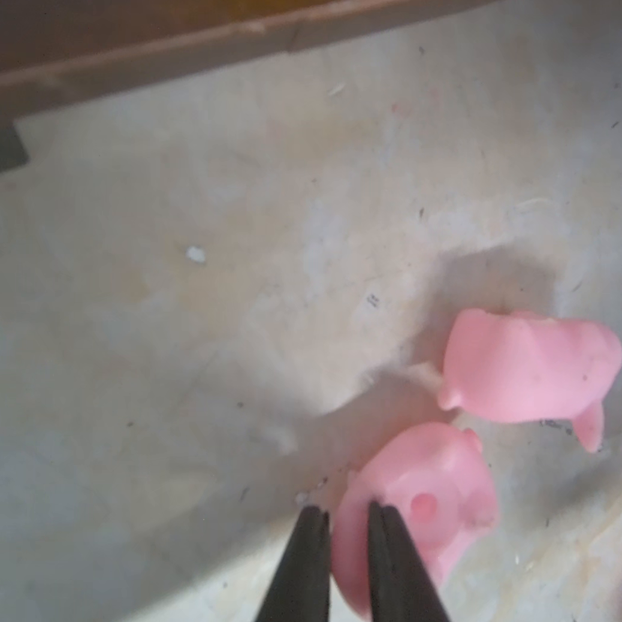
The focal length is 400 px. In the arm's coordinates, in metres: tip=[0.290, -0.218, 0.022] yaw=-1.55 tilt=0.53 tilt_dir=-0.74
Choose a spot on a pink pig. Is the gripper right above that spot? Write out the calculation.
Pink pig: at (528, 367)
Spot straight below the gripper: (333, 512)
Offset right in the image ≈ 0.042 m
Offset up in the image ≈ 0.032 m
Image right, in the arm's axes = (cos(yaw), sin(yaw)) = (cos(-1.55), sin(-1.55)) = (0.021, -1.000)
Image up, in the arm's axes = (-sin(yaw), cos(yaw)) = (1.000, 0.021)
Move = offset right * image right + offset up * image up = 0.042 * (0.021, -1.000) + 0.032 * (1.000, 0.021) = (0.033, -0.041) m
Target = tip + move = (0.290, -0.218) + (0.033, -0.041) = (0.323, -0.259) m
Distance to move = sqrt(0.033^2 + (-0.041)^2) = 0.053 m
Lined up (within 0.02 m)? 0.053 >= 0.02, so no
